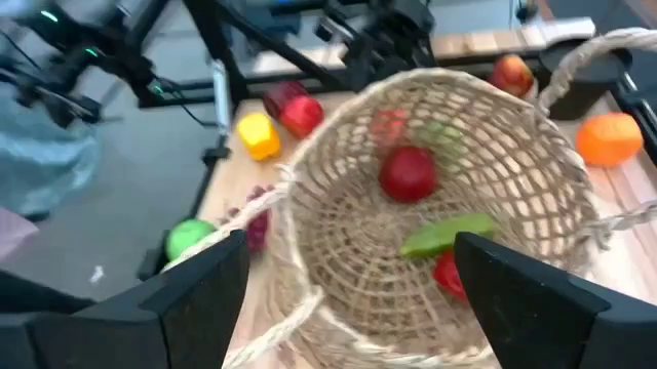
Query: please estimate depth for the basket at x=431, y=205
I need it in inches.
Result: 19.9 in
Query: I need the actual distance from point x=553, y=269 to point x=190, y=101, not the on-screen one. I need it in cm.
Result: 81.2 cm
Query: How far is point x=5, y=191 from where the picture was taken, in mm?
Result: 1656 mm
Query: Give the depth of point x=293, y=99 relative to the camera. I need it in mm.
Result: 643 mm
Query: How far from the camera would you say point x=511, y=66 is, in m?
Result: 0.560 m
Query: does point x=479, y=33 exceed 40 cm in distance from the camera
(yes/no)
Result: yes
